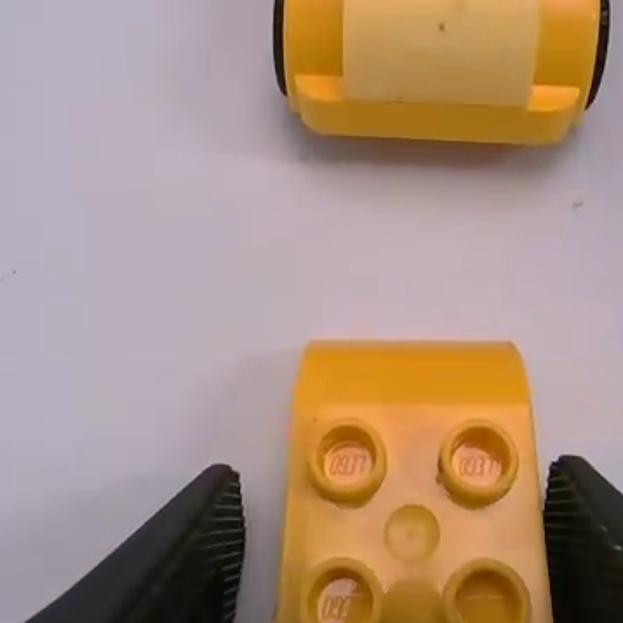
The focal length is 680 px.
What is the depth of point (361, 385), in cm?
9.0
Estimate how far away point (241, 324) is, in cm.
11.8
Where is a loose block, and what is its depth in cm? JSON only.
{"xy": [413, 535], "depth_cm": 8.0}
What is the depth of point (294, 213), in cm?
13.1
